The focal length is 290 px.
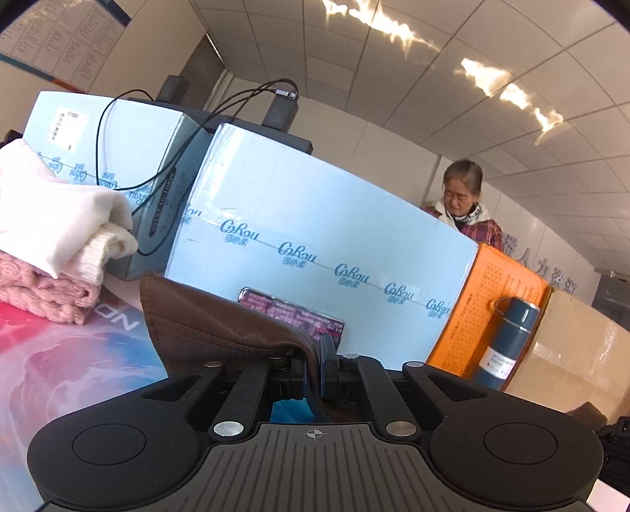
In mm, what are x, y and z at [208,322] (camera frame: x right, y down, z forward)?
(-41, 20, 106)

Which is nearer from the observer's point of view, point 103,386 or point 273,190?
point 103,386

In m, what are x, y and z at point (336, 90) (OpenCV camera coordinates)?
(0.262, -2.363, 3.327)

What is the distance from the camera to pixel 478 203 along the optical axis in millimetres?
1148

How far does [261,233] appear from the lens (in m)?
0.407

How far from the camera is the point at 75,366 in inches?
7.34

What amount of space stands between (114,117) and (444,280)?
642 millimetres

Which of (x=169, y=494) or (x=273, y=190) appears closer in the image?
(x=169, y=494)

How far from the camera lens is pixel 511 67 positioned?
1.460m

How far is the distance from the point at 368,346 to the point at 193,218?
340mm

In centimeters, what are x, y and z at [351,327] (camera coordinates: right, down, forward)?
(5.6, 8.9, 46.1)

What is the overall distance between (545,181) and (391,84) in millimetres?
2300

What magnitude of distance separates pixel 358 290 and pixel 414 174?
409.1cm

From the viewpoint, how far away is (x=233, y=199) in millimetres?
390

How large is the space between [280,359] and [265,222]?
0.322 metres

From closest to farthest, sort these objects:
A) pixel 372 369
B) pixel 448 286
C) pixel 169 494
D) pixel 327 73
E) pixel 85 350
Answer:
pixel 169 494 < pixel 372 369 < pixel 85 350 < pixel 448 286 < pixel 327 73

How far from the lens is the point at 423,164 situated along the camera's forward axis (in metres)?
3.993

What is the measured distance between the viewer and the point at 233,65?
11.039 feet

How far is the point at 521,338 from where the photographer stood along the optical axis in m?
0.428

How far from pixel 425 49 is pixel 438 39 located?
20.9 cm

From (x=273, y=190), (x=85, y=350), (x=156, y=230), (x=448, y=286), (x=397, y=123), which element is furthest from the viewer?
(x=397, y=123)

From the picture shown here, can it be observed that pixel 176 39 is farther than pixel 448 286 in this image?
Yes

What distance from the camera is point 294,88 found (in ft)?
1.464
